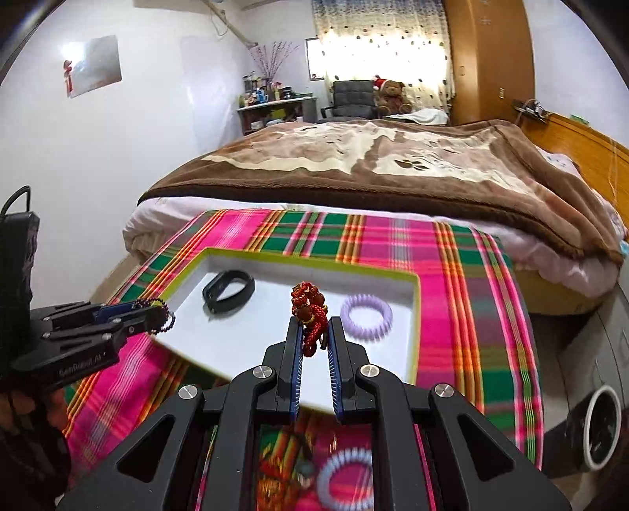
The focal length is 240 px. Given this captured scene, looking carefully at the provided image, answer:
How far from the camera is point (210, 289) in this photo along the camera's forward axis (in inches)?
10.67

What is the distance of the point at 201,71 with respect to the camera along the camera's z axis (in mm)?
1428

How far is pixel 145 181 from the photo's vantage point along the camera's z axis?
127.2 cm

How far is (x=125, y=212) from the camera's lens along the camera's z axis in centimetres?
116.7

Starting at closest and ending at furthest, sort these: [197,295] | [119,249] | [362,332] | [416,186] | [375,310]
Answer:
[362,332] → [375,310] → [197,295] → [416,186] → [119,249]

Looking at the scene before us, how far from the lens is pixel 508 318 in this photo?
20.3 cm

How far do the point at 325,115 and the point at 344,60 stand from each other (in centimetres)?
72.8

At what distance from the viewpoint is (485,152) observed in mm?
954

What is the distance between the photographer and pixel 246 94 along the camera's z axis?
2053 mm

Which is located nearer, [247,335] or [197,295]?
[247,335]

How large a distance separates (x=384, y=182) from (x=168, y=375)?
0.617 meters

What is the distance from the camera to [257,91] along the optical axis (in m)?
2.041

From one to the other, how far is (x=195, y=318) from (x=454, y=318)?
29.3cm

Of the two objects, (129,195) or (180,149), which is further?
(180,149)

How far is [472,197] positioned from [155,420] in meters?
0.575

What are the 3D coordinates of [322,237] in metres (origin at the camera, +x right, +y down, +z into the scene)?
(0.014, -0.039, 0.357)

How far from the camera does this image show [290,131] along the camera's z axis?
4.565 ft

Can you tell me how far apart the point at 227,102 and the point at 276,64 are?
0.760 metres

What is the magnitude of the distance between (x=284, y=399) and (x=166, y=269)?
361 millimetres

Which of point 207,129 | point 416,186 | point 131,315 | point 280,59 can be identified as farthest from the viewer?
point 280,59

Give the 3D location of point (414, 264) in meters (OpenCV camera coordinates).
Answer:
(0.131, 0.001, 0.292)

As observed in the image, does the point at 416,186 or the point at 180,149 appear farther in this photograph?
the point at 180,149

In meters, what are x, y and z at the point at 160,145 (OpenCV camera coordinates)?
(-1.080, -0.844, 1.319)
